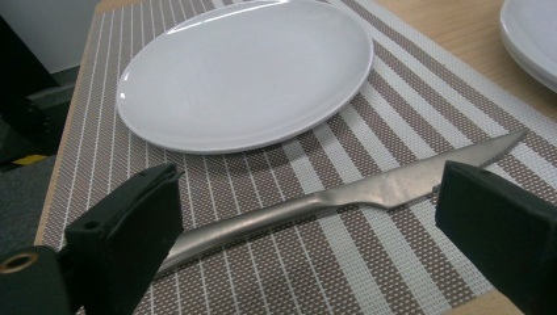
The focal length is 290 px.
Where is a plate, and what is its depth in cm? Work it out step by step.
Pixel: (245, 76)
Endpoints: (117, 108), (372, 44)
Apparent span = sqrt((372 - 117)^2 + (108 - 44)^2) = 263 px
Real span ≈ 19.1 cm
Depth = focal length * real span / apparent span = 290 * 19.1 / 263 = 21.1 cm
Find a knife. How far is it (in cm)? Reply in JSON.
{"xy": [385, 190], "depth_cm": 15.0}
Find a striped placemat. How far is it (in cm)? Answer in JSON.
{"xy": [359, 259], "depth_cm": 13.2}
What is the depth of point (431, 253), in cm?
12.9
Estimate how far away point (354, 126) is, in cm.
18.5
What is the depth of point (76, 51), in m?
1.356
